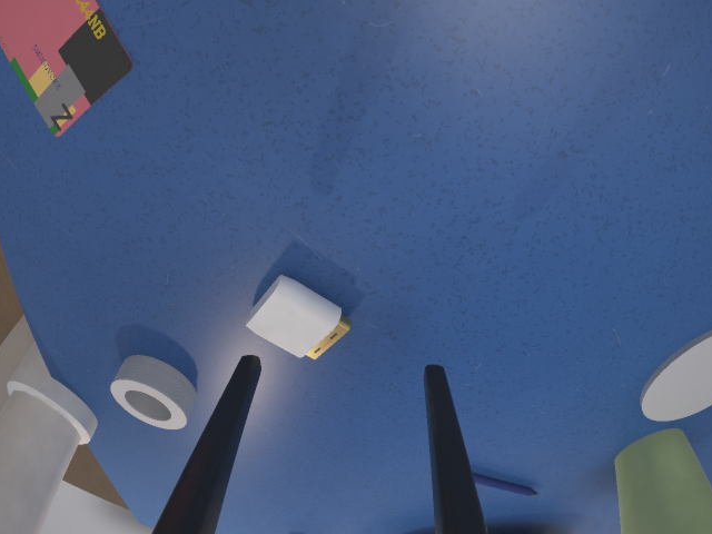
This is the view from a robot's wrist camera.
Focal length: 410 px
side-to-side offset of the card from fingertips
Measure in millimeters. left: 107 mm
Along the gripper's own up/down axis, how far is the pen from the gripper's pointing line? Measure in millimeters. down: 173 mm
What distance is the roll of tape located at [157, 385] from the robot's fingertips? Measure in millimeters. about 124 mm
Robot, is the cup under 400 mm from your finger tips? yes
Does the pen lie on the left-hand or right-hand side of the gripper? right
Tell me how to nudge the arm so it's aiming right at the coaster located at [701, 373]. Measure in millimeters. right: 211 mm, down: 40 mm
